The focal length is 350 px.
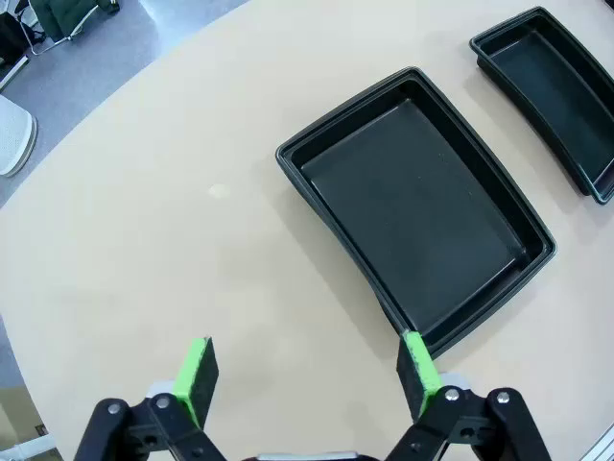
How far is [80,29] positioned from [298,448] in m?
2.178

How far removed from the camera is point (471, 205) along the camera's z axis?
0.257 meters

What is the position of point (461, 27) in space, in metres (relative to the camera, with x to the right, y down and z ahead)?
(0.161, -0.217, 0.292)

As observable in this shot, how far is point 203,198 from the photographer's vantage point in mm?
286

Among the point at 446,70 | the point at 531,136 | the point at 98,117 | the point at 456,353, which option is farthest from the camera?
the point at 98,117

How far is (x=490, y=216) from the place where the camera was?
25.4 cm

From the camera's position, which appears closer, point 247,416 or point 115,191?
point 247,416

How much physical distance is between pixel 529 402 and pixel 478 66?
1.017 ft

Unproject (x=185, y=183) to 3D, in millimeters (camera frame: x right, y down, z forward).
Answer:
(-108, -45, 291)

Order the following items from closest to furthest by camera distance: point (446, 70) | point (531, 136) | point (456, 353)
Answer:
point (456, 353)
point (531, 136)
point (446, 70)

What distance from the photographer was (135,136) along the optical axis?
0.308m

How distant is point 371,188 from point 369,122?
0.192 ft

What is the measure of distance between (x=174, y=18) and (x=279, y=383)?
1749 millimetres

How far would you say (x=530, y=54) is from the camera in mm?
277

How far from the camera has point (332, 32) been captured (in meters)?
0.304

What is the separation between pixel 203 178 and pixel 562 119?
34.8cm

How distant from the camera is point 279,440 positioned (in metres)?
0.242

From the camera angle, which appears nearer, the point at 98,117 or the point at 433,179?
the point at 433,179

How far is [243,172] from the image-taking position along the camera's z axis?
0.938 ft

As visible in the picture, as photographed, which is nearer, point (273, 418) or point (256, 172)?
point (273, 418)

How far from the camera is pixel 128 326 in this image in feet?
0.895

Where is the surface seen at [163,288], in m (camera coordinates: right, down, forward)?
(-0.123, 0.046, 0.275)

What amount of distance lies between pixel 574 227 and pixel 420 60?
210 mm
